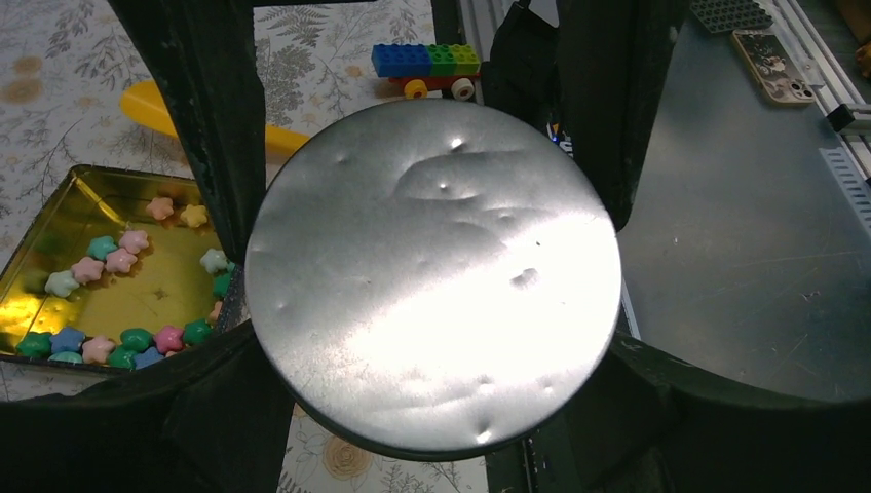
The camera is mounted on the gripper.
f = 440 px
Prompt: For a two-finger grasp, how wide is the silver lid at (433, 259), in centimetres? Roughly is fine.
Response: 8 cm

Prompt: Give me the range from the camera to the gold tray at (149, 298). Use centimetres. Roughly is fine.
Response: 39 cm

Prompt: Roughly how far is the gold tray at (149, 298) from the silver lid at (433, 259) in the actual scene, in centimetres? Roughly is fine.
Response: 40 cm

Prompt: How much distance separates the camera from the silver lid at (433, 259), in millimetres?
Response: 93 mm

